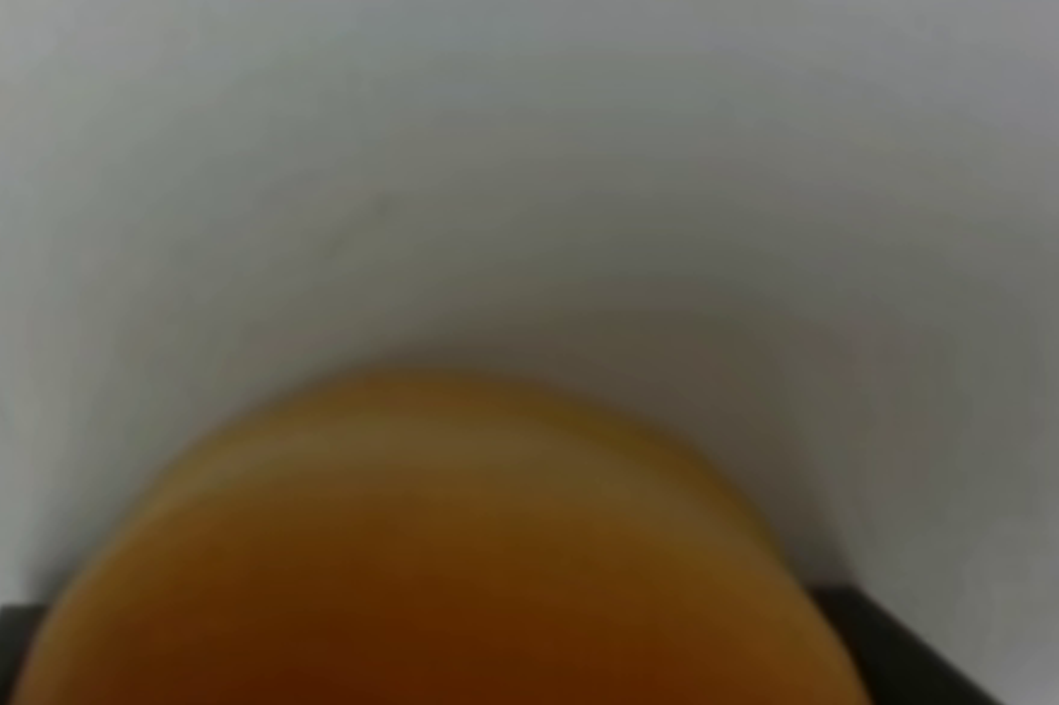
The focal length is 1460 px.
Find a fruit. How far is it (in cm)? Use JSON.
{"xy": [434, 684], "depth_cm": 8.8}
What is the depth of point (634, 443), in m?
0.114
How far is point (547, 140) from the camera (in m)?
0.109
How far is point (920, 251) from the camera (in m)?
0.112
